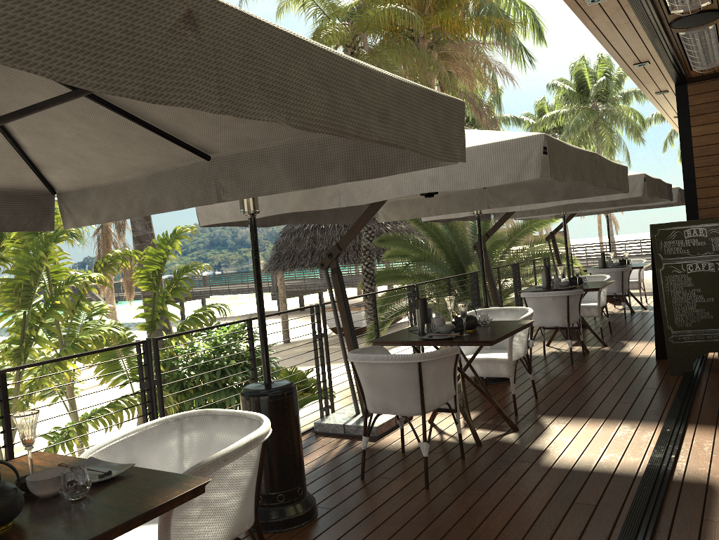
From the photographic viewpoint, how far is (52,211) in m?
3.36

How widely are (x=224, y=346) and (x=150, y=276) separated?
6.00 feet

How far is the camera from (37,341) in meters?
7.57

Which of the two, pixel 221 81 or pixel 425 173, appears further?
pixel 425 173

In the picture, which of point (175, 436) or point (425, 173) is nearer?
point (175, 436)

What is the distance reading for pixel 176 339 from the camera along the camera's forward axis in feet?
31.3

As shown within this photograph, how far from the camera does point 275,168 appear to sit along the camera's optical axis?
2.57m

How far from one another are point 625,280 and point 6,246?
9.68 metres

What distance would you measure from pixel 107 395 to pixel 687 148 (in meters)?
16.3

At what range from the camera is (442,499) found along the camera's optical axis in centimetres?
341

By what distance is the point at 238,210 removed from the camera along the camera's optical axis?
13.2 feet

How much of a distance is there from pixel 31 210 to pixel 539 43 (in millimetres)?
23402

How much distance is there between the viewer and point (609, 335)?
810cm

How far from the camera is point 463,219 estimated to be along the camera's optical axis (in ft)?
26.9

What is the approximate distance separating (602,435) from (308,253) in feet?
64.2

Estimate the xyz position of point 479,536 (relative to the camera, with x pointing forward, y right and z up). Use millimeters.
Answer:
(2951, 571, -1316)

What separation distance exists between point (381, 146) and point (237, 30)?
1.18 m

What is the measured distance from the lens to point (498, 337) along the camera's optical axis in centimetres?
410

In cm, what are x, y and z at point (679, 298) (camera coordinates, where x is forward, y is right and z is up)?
(580, 298, -38)

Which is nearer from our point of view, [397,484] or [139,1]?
[139,1]

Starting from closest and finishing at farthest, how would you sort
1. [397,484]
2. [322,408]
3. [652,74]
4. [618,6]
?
1. [397,484]
2. [618,6]
3. [322,408]
4. [652,74]

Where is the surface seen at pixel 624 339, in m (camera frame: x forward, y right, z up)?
(7.75, 3.30, -1.01)

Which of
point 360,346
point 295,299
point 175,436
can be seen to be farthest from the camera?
point 295,299
